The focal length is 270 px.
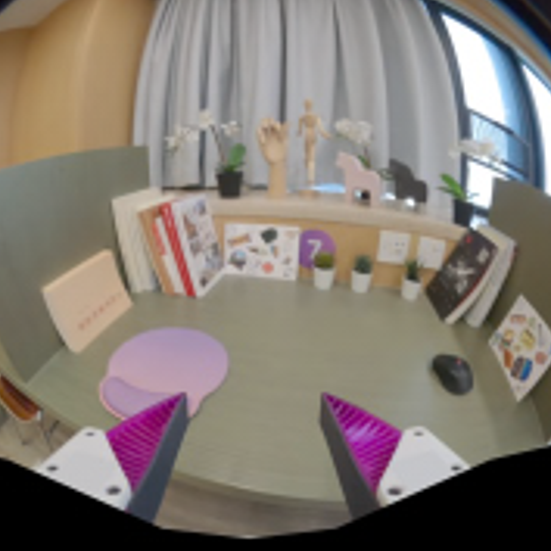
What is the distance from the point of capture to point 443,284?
2.146 ft

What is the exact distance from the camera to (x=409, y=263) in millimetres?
674

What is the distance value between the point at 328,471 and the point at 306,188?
2.582 feet

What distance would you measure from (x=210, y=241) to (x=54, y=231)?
42.1cm

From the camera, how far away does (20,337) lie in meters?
0.324

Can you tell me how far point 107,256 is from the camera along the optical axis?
557 mm

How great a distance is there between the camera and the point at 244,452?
30.1 centimetres

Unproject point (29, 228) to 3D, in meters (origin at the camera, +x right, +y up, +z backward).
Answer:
(-0.451, 0.098, -0.342)

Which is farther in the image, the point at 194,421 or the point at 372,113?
the point at 372,113

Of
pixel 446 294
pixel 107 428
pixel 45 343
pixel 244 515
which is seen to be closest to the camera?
pixel 107 428

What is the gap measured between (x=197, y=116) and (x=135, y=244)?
0.589m

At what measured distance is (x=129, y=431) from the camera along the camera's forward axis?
0.308 ft

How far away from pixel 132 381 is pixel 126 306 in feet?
0.890

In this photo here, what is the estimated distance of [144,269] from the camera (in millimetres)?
670

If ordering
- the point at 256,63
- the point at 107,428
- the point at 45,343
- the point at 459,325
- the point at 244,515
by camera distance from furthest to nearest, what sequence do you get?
the point at 256,63 → the point at 244,515 → the point at 459,325 → the point at 45,343 → the point at 107,428

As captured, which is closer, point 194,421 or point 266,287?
point 194,421

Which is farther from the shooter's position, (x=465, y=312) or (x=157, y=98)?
(x=157, y=98)

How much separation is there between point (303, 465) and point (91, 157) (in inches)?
28.36

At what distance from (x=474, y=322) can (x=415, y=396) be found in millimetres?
346

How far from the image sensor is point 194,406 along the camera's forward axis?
0.359m

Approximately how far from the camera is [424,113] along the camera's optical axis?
2.686ft

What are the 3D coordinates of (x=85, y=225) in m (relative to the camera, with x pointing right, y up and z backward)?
(-0.424, 0.121, -0.500)

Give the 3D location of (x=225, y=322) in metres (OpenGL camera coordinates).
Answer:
(-0.107, -0.101, -0.579)
